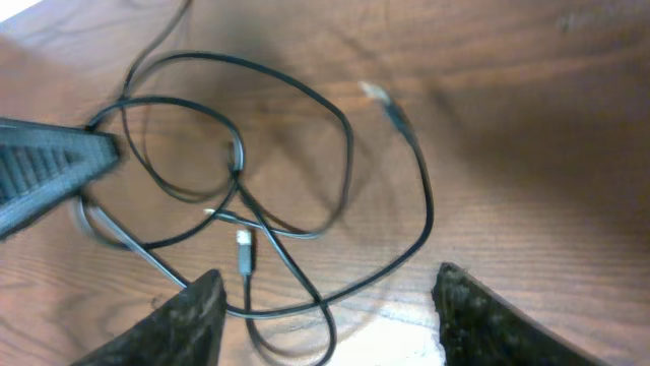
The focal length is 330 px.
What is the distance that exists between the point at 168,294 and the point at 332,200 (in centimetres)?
21.2

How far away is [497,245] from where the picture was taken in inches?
9.02

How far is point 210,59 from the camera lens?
39.7cm

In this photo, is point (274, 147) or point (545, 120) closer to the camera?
point (545, 120)

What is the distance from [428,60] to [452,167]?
9.5cm

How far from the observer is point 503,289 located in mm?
222

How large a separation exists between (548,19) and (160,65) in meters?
0.432

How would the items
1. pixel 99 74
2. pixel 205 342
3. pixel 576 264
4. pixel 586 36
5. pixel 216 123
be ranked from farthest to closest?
pixel 99 74
pixel 216 123
pixel 586 36
pixel 576 264
pixel 205 342

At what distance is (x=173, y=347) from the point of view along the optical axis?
66mm

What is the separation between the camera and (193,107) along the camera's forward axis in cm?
39.3

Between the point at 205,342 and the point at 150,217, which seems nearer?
the point at 205,342

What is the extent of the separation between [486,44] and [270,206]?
0.759 ft

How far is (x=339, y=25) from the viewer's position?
1.065 ft

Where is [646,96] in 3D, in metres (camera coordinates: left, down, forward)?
(-0.208, -0.055, 0.209)

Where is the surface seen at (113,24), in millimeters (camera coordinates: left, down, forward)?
(328, -246, 513)

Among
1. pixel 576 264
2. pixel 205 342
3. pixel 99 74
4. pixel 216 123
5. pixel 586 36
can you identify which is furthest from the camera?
pixel 99 74

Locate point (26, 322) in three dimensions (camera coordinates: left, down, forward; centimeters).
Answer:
(40.9, 19.6, 45.3)

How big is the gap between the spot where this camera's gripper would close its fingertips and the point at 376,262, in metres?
0.176

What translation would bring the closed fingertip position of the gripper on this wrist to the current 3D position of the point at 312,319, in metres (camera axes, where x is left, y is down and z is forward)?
(0.008, 0.081, 0.182)

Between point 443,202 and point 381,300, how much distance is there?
3.51 inches

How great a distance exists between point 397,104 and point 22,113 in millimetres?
677

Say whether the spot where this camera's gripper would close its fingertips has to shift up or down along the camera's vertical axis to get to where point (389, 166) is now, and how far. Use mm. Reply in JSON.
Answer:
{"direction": "up", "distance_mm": 48}

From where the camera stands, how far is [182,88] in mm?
408

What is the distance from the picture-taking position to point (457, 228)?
9.54 inches

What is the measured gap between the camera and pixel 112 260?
1.319 ft

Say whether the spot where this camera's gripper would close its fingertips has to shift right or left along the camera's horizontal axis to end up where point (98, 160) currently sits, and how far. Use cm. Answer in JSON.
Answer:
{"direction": "left", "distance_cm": 11.4}

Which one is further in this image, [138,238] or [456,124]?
[138,238]
